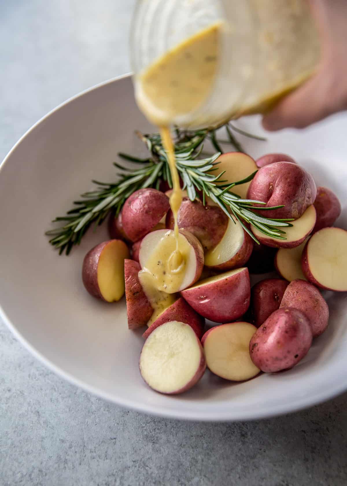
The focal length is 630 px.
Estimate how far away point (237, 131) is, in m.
0.50
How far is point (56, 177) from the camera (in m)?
0.48
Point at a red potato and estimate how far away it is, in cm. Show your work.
Location: (172, 358)
Endpoints: (166, 393), (178, 321)
Size in the image = √((178 - 166)² + (393 - 321)²) = 73 px
True size ≈ 4.5 cm
Distance from the camera = focal length × true size / size in the image = 630 × 4.5 / 73 = 38.8 cm
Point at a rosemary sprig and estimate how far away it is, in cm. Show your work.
Location: (154, 177)
Endpoints: (53, 220), (254, 173)
Size in the image = √((254 - 53)² + (220 - 173)²) = 206 px
True size ≈ 15.3 cm
Distance from the camera = focal length × true size / size in the image = 630 × 15.3 / 206 = 46.8 cm
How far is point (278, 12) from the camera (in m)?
0.34
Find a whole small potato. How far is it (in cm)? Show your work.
Location: (283, 189)
Endpoints: (251, 183), (315, 195)
Size in the image = √((315 - 251)² + (195 - 183)²) = 65 px
True size ≈ 4.3 cm
Distance from the camera = focal length × true size / size in the image = 630 × 4.3 / 65 = 41.7 cm
